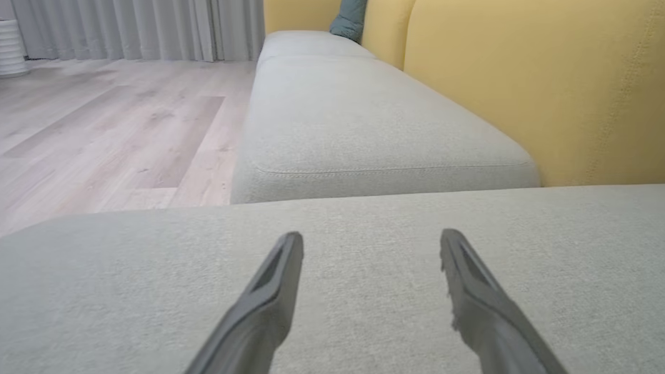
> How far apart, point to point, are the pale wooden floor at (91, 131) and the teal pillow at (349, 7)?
That's roughly 1.579 meters.
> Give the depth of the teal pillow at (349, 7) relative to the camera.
Depth: 2.243 meters.
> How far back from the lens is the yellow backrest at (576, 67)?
That's 0.587 meters.
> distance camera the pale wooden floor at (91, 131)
The depth is 1.656 meters.
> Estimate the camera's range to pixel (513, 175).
I'd estimate 0.607 meters.
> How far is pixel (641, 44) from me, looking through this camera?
It's roughly 0.489 meters from the lens.
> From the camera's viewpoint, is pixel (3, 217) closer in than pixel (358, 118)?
No.
